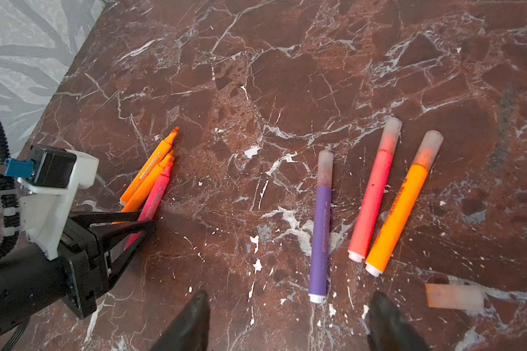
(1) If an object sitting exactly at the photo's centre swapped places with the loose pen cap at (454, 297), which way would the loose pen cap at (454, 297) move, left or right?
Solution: Left.
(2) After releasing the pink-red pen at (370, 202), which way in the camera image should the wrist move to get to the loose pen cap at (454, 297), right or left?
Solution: Right.
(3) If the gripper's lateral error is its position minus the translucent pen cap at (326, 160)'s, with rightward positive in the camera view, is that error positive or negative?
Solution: Negative.
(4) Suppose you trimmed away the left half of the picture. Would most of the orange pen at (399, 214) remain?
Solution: Yes.
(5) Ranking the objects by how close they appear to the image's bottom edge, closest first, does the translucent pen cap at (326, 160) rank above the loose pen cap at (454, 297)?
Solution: No.
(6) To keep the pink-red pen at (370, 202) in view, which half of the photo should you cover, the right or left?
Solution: Left.
